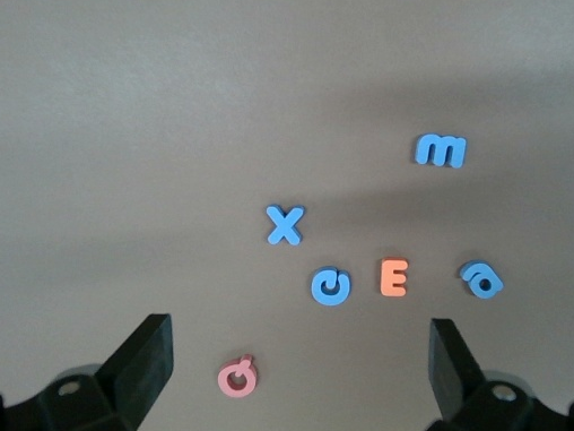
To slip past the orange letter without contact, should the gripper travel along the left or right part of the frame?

left

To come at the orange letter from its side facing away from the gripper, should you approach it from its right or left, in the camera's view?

right

